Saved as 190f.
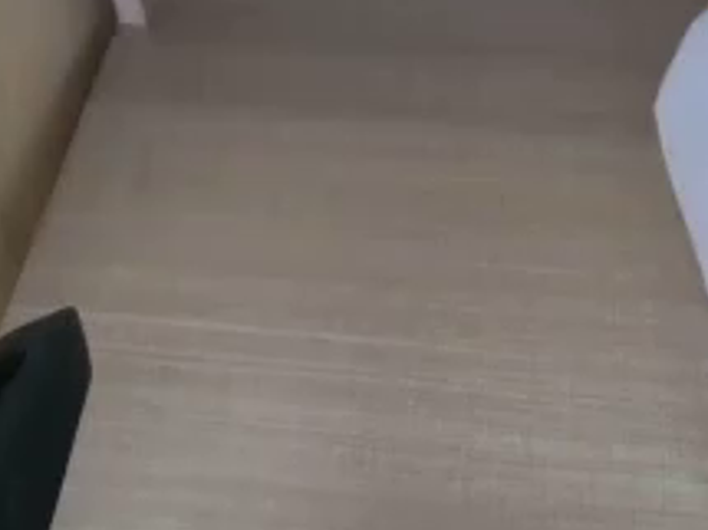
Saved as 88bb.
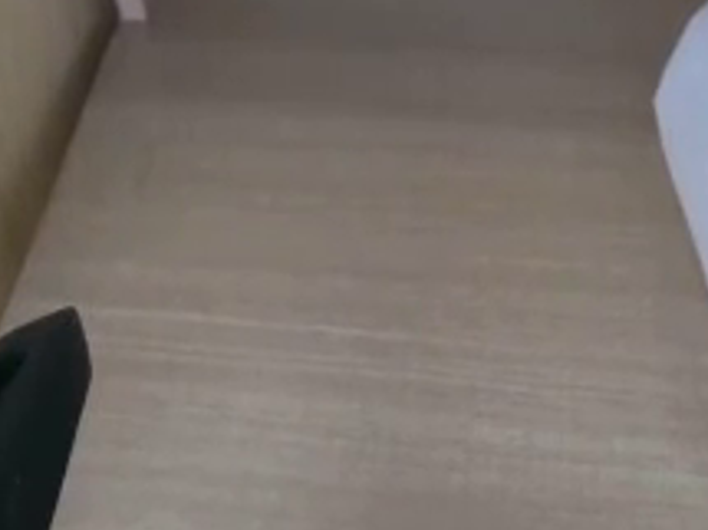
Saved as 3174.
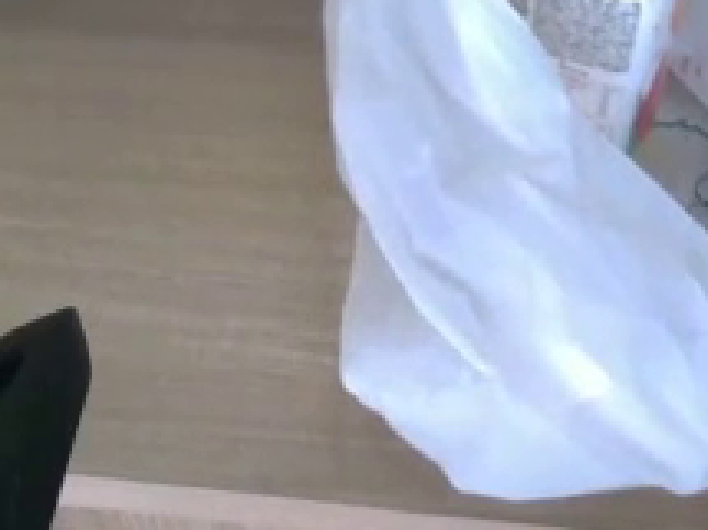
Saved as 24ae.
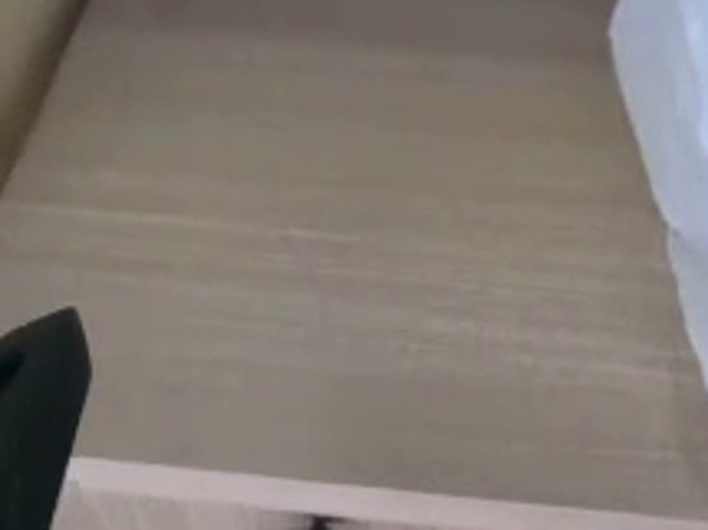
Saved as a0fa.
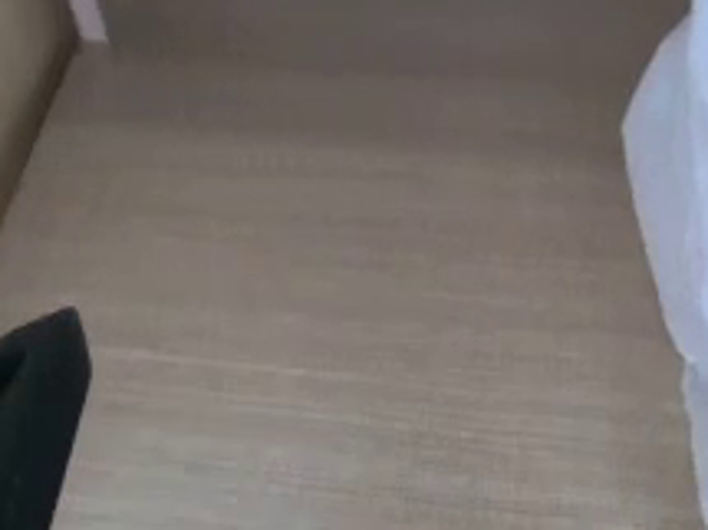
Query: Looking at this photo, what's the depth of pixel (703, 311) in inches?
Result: approximately 15.3 inches
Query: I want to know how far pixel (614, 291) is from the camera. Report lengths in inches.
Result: approximately 19.1 inches
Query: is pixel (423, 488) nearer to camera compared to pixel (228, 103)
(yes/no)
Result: yes
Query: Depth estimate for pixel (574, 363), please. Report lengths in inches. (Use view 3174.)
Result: approximately 15.4 inches
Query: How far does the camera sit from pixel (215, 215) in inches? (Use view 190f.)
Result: approximately 20.6 inches
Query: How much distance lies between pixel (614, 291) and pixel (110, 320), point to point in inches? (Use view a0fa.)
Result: approximately 8.7 inches
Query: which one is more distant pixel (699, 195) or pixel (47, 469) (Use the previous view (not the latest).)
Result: pixel (699, 195)
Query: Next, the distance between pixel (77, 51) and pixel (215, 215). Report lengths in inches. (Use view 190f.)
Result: approximately 5.5 inches
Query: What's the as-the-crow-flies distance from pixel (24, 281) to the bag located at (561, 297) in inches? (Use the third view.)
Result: approximately 9.7 inches
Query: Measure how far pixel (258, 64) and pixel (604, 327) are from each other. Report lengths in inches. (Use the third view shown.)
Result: approximately 10.9 inches
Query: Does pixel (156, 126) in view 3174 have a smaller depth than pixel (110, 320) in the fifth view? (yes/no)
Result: no
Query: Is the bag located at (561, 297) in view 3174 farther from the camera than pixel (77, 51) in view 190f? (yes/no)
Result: no
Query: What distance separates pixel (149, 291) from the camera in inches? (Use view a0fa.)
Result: approximately 19.4 inches
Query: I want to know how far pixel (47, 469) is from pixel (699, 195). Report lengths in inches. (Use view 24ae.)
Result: approximately 15.3 inches
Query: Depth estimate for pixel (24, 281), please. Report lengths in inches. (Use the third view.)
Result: approximately 19.6 inches
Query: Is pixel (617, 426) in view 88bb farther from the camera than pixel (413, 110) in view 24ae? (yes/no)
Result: no
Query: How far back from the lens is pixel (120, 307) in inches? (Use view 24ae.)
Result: approximately 19.2 inches
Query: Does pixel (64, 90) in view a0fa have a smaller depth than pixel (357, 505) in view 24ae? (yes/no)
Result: no
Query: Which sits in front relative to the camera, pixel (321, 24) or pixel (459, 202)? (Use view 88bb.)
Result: pixel (459, 202)
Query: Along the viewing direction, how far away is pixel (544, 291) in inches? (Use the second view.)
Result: approximately 19.3 inches
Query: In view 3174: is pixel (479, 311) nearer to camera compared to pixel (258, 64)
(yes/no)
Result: yes
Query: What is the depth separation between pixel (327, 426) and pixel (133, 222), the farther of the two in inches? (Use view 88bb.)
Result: approximately 2.9 inches
